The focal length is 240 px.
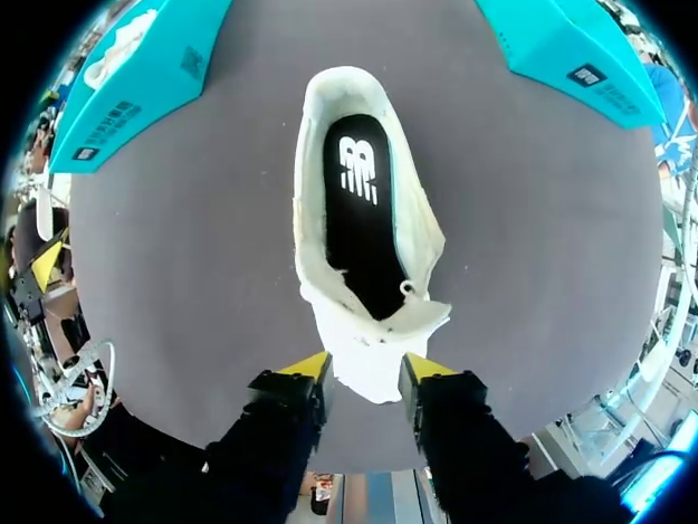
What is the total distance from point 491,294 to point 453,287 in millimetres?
52

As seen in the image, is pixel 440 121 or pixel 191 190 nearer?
pixel 440 121

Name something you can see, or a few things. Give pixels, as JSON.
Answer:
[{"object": "raised tongue", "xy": [370, 356]}]

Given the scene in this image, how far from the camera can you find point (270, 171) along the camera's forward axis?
22.4 centimetres

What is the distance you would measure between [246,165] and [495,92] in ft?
1.002

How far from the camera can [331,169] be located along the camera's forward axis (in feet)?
0.614

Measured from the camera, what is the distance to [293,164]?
0.222 meters

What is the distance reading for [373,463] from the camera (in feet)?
0.981

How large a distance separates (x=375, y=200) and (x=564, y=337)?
36.1 cm

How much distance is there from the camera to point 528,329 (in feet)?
0.783

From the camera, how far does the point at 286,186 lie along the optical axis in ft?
0.741

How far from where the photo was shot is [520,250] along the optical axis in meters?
0.222

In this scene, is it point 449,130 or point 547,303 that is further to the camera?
point 547,303

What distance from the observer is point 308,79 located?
0.202 meters

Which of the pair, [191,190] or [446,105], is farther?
[191,190]

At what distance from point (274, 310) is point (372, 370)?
12.9 cm

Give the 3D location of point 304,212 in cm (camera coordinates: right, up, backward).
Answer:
(-2.9, 3.1, -14.7)

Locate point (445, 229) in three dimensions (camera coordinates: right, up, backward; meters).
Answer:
(0.097, 0.034, -0.225)
